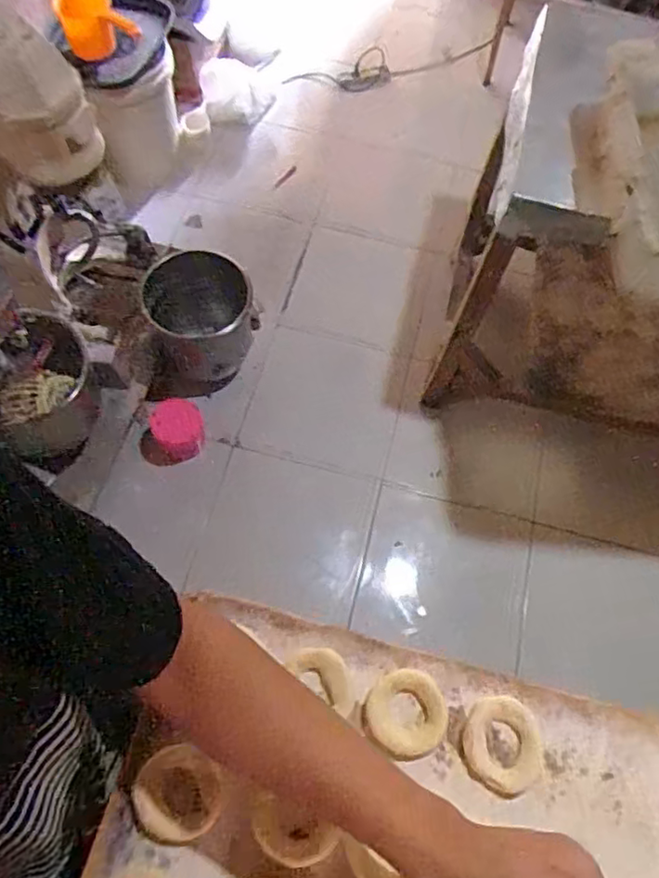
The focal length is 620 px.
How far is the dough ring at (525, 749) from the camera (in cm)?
49.0
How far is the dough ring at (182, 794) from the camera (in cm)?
46.9
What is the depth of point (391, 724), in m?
0.490
